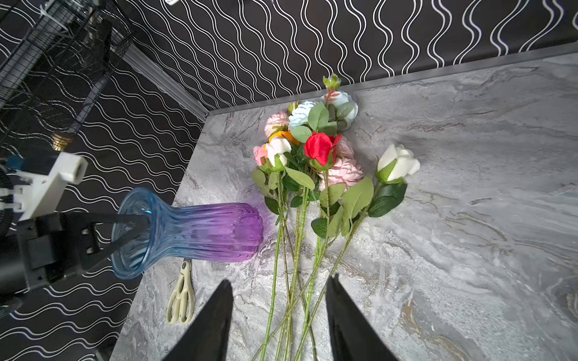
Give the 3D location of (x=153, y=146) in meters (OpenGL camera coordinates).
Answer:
(-0.397, 0.085, -0.647)

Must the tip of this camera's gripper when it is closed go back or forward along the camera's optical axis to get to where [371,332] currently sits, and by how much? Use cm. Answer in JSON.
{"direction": "back", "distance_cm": 3.2}

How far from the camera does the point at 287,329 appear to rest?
32.1cm

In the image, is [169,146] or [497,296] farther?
[169,146]

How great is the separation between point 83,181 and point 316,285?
23.73 inches

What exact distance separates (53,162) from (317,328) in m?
0.407

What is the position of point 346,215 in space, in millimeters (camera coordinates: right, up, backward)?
(103, -58, -307)

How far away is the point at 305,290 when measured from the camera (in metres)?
0.339

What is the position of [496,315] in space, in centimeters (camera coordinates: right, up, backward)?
(24.6, -14.8, -22.8)

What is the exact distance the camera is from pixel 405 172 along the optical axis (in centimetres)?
30.1

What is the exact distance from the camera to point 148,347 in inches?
18.25

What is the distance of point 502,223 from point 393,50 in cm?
31.8

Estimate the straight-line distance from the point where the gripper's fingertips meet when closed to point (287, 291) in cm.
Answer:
27.7

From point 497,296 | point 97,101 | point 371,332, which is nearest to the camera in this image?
point 371,332

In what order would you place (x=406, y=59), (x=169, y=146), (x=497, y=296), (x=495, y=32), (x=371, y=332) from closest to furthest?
1. (x=371, y=332)
2. (x=497, y=296)
3. (x=495, y=32)
4. (x=406, y=59)
5. (x=169, y=146)

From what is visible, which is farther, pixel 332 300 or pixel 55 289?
pixel 55 289

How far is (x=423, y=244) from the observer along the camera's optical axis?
0.284 metres

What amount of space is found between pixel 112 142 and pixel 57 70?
6.96 inches

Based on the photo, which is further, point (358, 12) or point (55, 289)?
point (55, 289)

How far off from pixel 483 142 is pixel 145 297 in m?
0.769

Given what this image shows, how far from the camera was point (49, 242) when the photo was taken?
0.199 metres

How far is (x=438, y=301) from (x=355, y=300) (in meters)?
0.101

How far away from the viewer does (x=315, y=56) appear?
44.7 cm

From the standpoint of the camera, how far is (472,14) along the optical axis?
0.308 m

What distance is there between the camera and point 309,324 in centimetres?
30.5

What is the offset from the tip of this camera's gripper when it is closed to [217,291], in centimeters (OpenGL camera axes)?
(-2.4, 0.5, 1.0)

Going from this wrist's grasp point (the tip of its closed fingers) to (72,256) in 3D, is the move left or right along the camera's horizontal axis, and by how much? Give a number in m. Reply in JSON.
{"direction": "left", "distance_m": 0.222}
